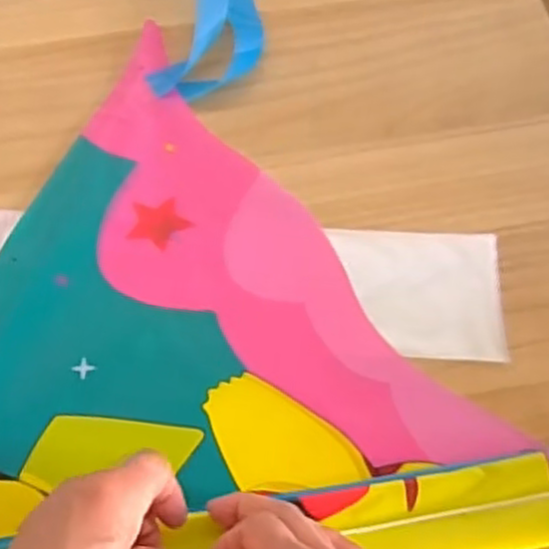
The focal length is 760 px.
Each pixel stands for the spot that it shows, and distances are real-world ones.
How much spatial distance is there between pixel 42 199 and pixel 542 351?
0.339 metres

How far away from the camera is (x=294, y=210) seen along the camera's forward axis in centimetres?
51.5

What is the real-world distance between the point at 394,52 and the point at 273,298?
24.3 centimetres

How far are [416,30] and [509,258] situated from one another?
0.223m

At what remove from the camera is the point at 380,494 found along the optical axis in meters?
0.418

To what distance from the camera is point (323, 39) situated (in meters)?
0.604

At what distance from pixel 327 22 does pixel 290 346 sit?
28.7 cm

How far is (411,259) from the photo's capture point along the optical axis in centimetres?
50.0

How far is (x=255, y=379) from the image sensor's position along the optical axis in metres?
0.456

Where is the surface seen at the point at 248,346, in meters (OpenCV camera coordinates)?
(-0.016, 0.044, 0.466)

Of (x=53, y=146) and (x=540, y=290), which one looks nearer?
(x=540, y=290)

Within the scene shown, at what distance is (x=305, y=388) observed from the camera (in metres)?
0.455

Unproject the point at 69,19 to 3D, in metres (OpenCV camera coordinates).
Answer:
(-0.168, -0.209, 0.614)

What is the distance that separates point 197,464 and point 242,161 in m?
0.220

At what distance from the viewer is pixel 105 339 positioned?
1.527 feet

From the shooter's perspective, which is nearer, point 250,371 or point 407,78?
point 250,371

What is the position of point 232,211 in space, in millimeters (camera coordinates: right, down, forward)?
(-29, -43, 516)

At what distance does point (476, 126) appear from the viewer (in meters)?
0.563

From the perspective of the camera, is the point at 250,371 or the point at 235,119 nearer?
the point at 250,371

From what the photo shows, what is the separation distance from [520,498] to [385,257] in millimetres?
168

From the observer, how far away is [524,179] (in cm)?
53.3
